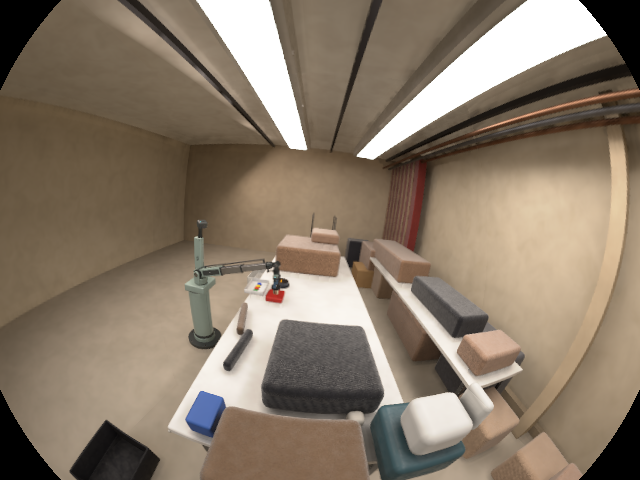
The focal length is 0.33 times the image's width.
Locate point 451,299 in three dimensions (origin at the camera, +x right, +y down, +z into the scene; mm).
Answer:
(1587, 718, 2164)

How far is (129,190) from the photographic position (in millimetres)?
3815

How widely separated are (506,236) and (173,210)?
8.612 m

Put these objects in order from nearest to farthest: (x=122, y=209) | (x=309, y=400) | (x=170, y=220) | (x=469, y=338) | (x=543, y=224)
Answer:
(x=309, y=400) < (x=469, y=338) < (x=543, y=224) < (x=122, y=209) < (x=170, y=220)

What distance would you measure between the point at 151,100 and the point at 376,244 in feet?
18.244

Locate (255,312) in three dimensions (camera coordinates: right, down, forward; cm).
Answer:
(-60.7, 68.2, 186.3)

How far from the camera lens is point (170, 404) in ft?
4.135

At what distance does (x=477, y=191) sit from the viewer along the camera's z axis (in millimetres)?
2933

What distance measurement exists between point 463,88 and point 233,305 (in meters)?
4.356

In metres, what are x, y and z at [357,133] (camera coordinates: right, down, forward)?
(0.838, -2.380, 4.303)

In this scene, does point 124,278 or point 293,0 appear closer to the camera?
point 293,0

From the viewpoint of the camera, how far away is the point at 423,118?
2188 millimetres

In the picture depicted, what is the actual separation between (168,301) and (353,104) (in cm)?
455.4

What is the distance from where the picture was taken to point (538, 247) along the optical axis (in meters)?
1.618

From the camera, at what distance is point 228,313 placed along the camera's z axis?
10.335 ft

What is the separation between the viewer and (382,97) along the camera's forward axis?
2.429m

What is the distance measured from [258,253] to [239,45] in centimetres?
605.6

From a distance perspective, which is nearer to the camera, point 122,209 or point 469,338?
point 469,338

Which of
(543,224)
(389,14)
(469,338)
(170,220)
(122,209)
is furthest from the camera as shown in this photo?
(170,220)

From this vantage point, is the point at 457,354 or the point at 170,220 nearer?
the point at 457,354

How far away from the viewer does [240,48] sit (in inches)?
46.03

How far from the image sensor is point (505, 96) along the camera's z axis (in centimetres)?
134.4

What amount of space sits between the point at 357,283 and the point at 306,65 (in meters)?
4.437
